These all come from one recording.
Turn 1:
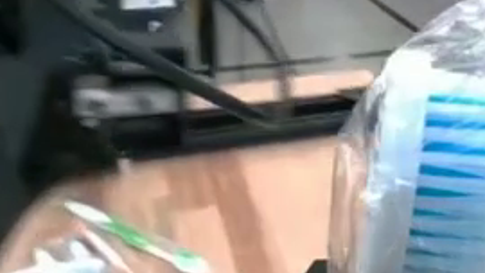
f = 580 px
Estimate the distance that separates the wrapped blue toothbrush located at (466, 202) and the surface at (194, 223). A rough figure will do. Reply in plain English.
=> As the crow flies, the wrapped blue toothbrush located at (466, 202) to the surface at (194, 223) is 49 centimetres.
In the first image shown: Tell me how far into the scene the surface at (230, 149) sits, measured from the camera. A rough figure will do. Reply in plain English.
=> The camera sees the surface at (230, 149) at a depth of 67 centimetres.
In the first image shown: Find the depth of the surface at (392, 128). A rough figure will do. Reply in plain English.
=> The range from the camera to the surface at (392, 128) is 7 centimetres.
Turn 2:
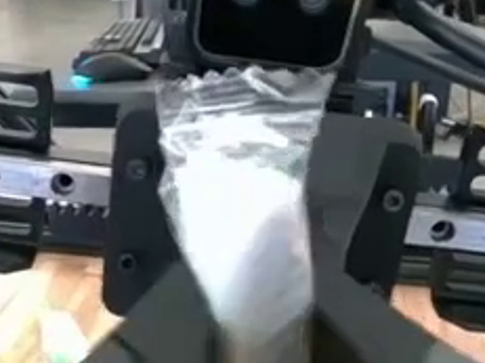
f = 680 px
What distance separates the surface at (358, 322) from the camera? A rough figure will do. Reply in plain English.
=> From the lens, the surface at (358, 322) is about 8 centimetres away.
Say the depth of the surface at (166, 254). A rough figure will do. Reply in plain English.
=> Measured from the camera, the surface at (166, 254) is 17 centimetres away.
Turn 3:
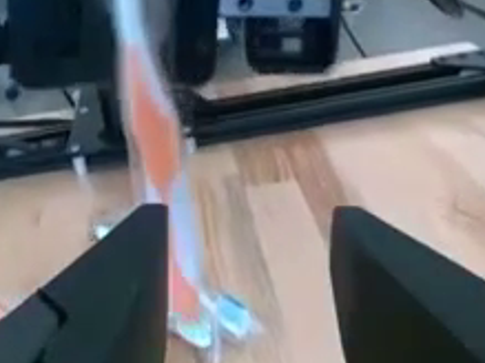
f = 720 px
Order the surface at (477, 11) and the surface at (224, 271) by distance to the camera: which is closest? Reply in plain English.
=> From the camera's viewpoint, the closer of the surface at (477, 11) and the surface at (224, 271) is the surface at (224, 271).
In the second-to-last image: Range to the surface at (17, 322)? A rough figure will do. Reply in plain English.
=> The photo places the surface at (17, 322) at a depth of 54 centimetres.
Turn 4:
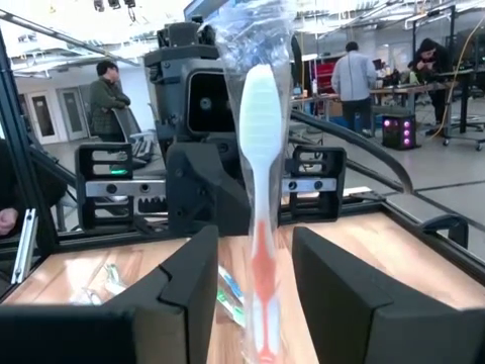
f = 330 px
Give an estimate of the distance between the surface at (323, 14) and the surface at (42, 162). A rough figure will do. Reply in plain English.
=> The surface at (323, 14) and the surface at (42, 162) sit about 543 centimetres from each other.
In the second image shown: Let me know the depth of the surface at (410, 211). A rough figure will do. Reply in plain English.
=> The depth of the surface at (410, 211) is 17 centimetres.
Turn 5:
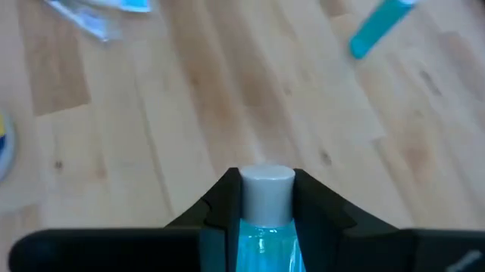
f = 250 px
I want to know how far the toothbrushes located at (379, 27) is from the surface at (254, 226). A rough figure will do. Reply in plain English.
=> The segment joining the toothbrushes located at (379, 27) and the surface at (254, 226) has a length of 24 centimetres.
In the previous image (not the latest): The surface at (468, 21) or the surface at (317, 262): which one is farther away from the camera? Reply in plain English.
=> Comparing the surface at (468, 21) with the surface at (317, 262), the object at greater depth is the surface at (468, 21).
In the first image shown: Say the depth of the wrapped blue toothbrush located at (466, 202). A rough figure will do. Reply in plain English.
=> From the lens, the wrapped blue toothbrush located at (466, 202) is about 7 centimetres away.
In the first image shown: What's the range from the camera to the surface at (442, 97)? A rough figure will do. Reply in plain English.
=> In camera coordinates, the surface at (442, 97) has a depth of 7 centimetres.
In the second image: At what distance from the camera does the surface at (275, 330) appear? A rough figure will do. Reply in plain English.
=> The z-distance from the camera to the surface at (275, 330) is 9 centimetres.
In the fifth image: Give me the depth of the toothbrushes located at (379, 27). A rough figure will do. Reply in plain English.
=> Looking through the camera, the toothbrushes located at (379, 27) are about 23 centimetres away.
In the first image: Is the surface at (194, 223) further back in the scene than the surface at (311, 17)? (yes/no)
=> No.
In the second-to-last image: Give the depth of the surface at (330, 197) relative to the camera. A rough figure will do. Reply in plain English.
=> The surface at (330, 197) lies at roughly 25 centimetres from the camera.
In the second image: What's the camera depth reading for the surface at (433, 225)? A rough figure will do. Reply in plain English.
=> The camera is separated from the surface at (433, 225) by 19 centimetres.
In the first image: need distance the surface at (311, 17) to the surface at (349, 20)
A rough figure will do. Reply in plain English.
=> The Euclidean distance from the surface at (311, 17) to the surface at (349, 20) measures 24 centimetres.
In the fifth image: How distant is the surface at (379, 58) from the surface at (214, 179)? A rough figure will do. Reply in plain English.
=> The straight-line distance between the surface at (214, 179) and the surface at (379, 58) is 22 centimetres.
